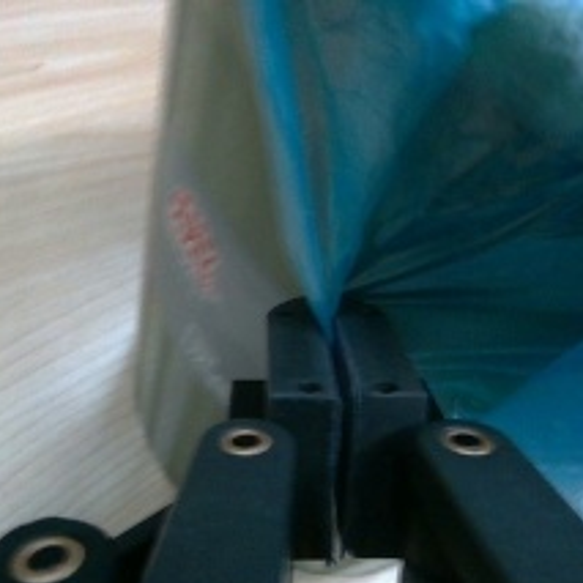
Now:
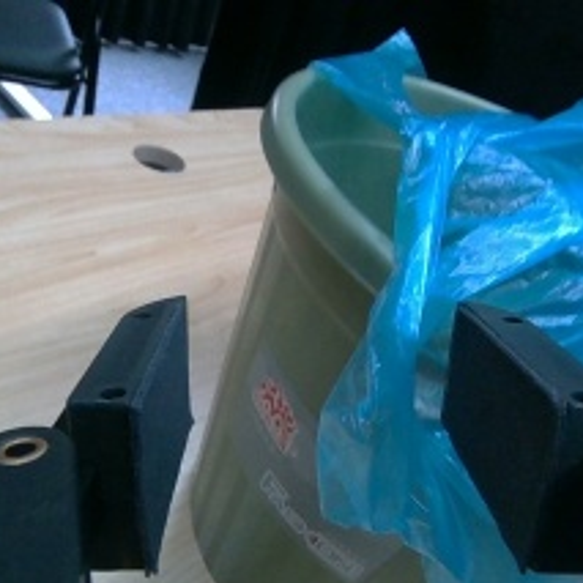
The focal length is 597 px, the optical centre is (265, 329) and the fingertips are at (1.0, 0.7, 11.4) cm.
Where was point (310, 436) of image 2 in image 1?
[233, 267]
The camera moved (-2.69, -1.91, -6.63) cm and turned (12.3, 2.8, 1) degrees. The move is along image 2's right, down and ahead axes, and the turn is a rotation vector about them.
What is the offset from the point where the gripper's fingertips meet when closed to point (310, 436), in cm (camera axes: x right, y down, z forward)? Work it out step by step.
Same point in image 1: (233, 267)
Lens distortion: small
With the camera's turn undone = (233, 267) rotated by (-12.3, -2.8, -1) degrees = (204, 397)
Shift in x = 204 - 310 = -106 px
Pixels from centre = 204 - 265 = -61 px
Depth = (focal length * move right - pixels from centre * move ahead) / shift = (597 * (-2.69) - (-61) * (-6.63)) / (-106) = (-1605.93 - 404.43) / (-106) = -2010.36 / (-106) = 19.0 cm
Right of the camera = (x - centre x) * depth / focal length = (310 - 265) * 19.0 / 597 = 1.4 cm
Down from the camera = (y - centre y) * depth / focal length = (436 - 329) * 19.0 / 597 = 3.4 cm
From the fingertips = (right, down, depth) - fingertips = (1.4, 3.4, 19.0) - (1.0, 0.7, 11.4) = (0.4, 2.7, 7.6) cm
Is that point where the fingertips would close? no
